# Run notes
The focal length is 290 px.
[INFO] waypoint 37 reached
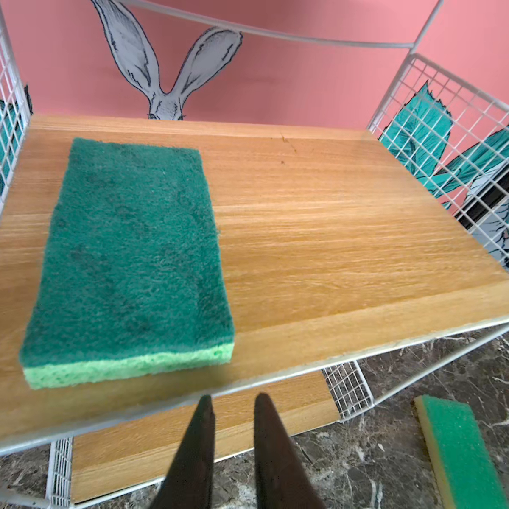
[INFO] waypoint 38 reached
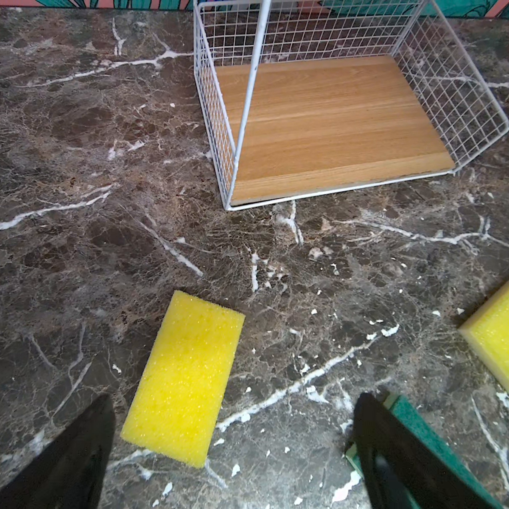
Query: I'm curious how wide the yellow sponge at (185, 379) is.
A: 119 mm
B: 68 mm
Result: B
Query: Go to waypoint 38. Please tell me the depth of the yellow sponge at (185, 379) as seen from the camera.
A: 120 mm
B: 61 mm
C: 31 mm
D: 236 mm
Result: D
